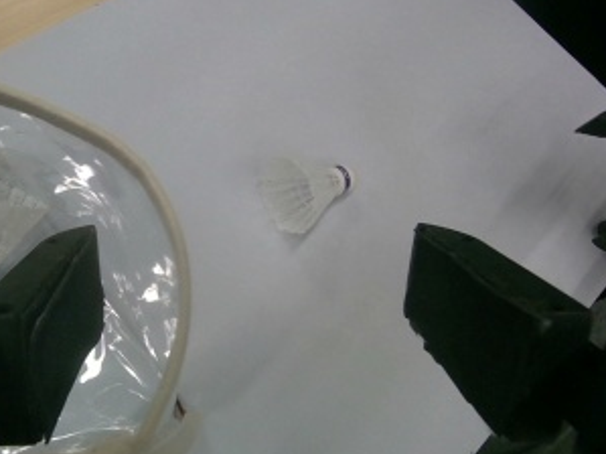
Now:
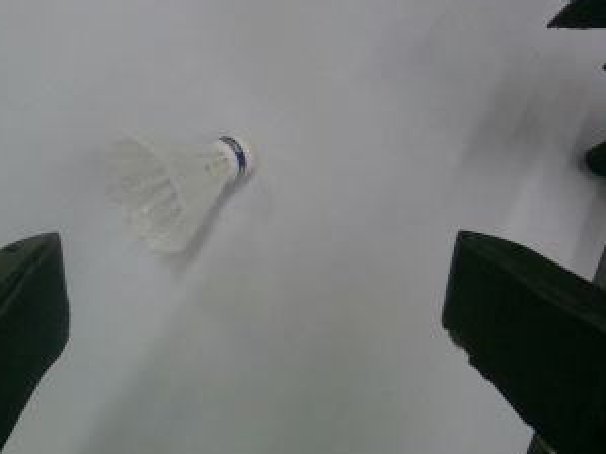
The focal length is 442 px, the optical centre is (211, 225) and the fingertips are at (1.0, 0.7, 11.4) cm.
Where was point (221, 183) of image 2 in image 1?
[332, 195]
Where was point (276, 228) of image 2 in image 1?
[361, 231]
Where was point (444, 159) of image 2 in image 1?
[488, 207]
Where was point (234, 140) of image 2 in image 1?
[344, 169]
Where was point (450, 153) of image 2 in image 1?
[493, 203]
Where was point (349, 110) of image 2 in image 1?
[425, 160]
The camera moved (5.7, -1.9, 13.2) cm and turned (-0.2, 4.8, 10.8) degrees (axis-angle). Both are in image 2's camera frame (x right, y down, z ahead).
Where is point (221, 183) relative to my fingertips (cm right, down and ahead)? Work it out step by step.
Same point in image 1: (332, 195)
Lens distortion: small
With the camera's turn undone = (332, 195) rotated by (0.2, -4.8, -10.8) degrees = (286, 176)
Disparity in x = 286 - 221 = 65 px
Pixels from centre = 286 - 211 = 75 px
Depth = (focal length × move right - pixels from centre × move ahead) / disparity = (442 × 5.7 - 75 × 13.2) / 65 = (2519.4 - 990) / 65 = 1529.4 / 65 = 23.5 cm
Right of the camera = (x - centre x) × depth / focal length = (221 - 211) × 23.5 / 442 = 0.5 cm
Down from the camera = (y - centre y) × depth / focal length = (183 - 225) × 23.5 / 442 = -2.2 cm
From the fingertips = (right, down, depth) - fingertips = (0.5, -2.2, 23.5) - (1.0, 0.7, 11.4) = (-0.5, -2.9, 12.1) cm
Between the fingers? no
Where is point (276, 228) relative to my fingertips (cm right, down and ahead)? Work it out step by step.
Same point in image 1: (361, 231)
Lens distortion: small
With the camera's turn undone = (361, 231) rotated by (0.2, -4.8, -10.8) degrees = (319, 205)
Disparity in x = 319 - 276 = 43 px
Pixels from centre = 319 - 211 = 108 px
Depth = (focal length × move right - pixels from centre × move ahead) / disparity = (442 × 5.7 - 108 × 13.2) / 43 = (2519.4 - 1425.6) / 43 = 1093.8 / 43 = 25.4 cm
Right of the camera = (x - centre x) × depth / focal length = (276 - 211) × 25.4 / 442 = 3.7 cm
Down from the camera = (y - centre y) × depth / focal length = (228 - 225) × 25.4 / 442 = 0.2 cm
From the fingertips = (right, down, depth) - fingertips = (3.7, 0.2, 25.4) - (1.0, 0.7, 11.4) = (2.7, -0.5, 14.0) cm
Between the fingers? no
